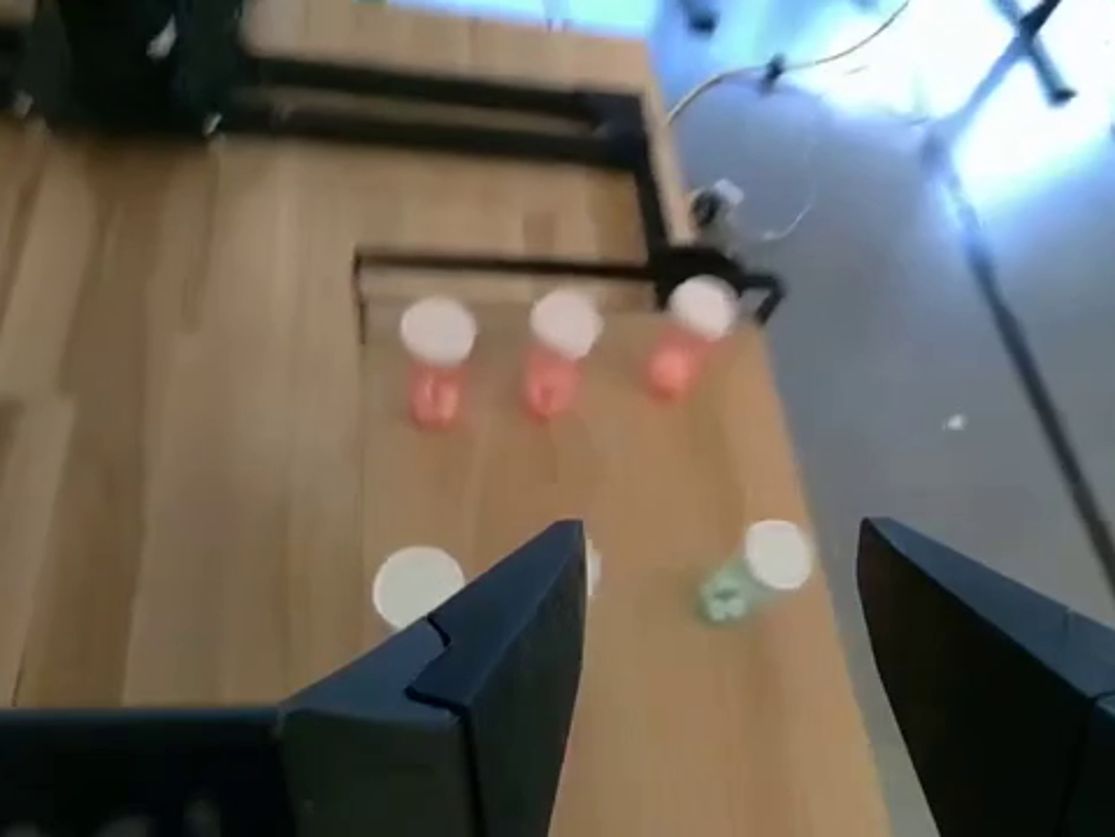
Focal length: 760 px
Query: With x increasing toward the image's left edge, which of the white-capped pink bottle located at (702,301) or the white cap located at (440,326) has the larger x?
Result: The white cap.
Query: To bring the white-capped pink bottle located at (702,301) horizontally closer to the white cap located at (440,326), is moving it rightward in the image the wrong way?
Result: Yes.
